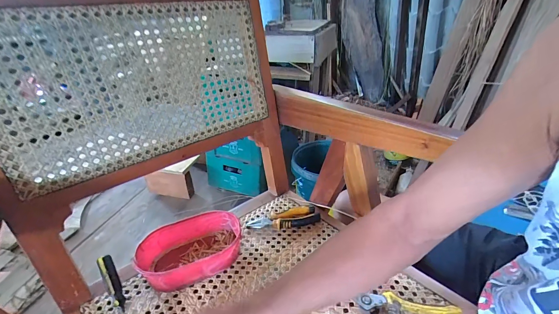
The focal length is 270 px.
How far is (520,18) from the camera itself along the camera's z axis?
50.53 inches

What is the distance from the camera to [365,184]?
1.719 feet

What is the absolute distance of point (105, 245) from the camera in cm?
121.7

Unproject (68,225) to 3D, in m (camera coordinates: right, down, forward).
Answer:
(-0.963, 0.311, 1.245)

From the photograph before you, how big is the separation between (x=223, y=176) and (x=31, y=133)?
1068 mm

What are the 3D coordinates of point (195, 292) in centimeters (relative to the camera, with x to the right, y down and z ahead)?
(-14.8, 23.8, 48.1)

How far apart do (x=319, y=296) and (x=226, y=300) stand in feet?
0.650

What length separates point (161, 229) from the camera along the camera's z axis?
538 millimetres

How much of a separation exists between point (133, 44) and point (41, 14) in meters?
0.111

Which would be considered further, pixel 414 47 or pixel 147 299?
pixel 414 47

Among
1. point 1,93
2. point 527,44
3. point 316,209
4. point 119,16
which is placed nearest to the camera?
point 1,93

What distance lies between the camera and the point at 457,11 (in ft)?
5.799

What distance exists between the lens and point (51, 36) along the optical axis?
37.4 centimetres

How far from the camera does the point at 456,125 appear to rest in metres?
1.588

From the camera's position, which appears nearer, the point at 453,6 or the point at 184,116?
the point at 184,116

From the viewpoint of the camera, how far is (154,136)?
48.4cm

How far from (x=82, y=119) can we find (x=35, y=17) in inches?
5.50

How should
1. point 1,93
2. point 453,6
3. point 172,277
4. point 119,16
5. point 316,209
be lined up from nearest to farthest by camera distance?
point 1,93 → point 119,16 → point 172,277 → point 316,209 → point 453,6

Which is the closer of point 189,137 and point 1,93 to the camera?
point 1,93

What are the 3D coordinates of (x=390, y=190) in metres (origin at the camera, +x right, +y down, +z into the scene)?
(0.501, 0.150, 1.229)

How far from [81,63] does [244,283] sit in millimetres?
441

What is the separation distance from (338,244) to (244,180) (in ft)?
3.477

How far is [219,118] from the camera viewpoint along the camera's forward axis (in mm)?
560
